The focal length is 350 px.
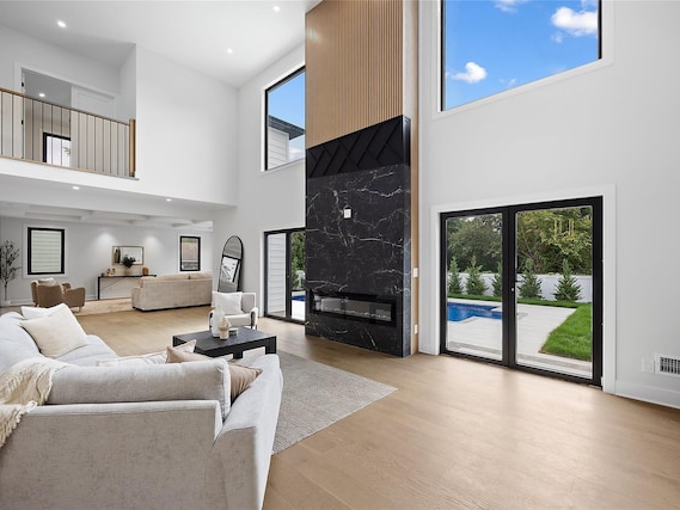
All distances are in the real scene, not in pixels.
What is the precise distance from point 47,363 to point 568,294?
4.25 meters

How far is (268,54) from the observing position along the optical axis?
6.93 meters

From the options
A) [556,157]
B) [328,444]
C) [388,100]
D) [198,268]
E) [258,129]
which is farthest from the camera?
[198,268]

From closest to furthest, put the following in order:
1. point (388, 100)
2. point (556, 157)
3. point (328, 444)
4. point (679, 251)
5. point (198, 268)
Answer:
1. point (328, 444)
2. point (679, 251)
3. point (556, 157)
4. point (388, 100)
5. point (198, 268)

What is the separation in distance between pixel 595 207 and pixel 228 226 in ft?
23.2

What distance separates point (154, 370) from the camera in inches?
62.4

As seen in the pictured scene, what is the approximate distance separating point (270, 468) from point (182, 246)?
1167cm

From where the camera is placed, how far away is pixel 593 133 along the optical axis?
3.44 metres

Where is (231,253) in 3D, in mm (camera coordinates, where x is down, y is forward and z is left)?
(-30, 8212, 2535)

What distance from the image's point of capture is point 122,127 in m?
6.37

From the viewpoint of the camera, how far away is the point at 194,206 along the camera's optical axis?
825 cm

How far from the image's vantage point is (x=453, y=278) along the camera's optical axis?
4560 millimetres

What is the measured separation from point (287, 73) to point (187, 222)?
559cm

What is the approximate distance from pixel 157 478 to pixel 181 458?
0.14 meters

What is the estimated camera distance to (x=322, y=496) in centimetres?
190

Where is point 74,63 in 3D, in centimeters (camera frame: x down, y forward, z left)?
(-383, 704, 532)

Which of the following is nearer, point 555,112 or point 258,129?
point 555,112

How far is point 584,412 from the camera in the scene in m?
2.91

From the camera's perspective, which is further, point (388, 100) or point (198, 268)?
point (198, 268)

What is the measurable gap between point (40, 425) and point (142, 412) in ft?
1.25

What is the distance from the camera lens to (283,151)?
730 cm

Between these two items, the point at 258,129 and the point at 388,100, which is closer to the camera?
the point at 388,100

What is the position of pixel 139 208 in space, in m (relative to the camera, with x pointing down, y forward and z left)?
(-0.98, 7.40, 4.22)
